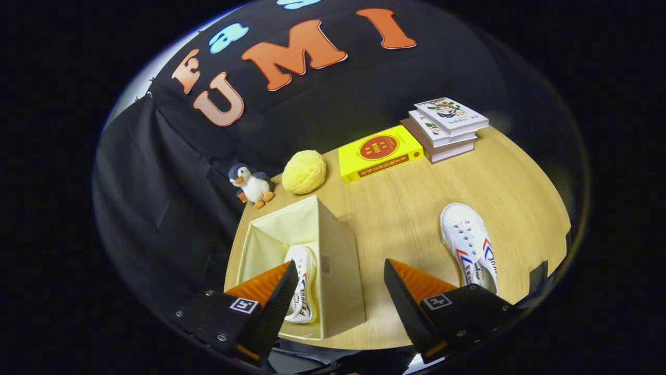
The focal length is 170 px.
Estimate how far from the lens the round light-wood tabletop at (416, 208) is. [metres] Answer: 0.367 m.
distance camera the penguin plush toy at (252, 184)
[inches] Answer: 25.0 in.
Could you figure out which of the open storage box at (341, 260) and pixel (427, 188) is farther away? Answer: Pixel (427, 188).
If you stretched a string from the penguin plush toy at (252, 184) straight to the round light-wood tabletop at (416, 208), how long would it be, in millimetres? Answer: 603 mm.
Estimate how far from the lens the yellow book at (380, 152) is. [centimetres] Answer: 50.4 cm.
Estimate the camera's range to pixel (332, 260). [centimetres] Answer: 23.5 cm.
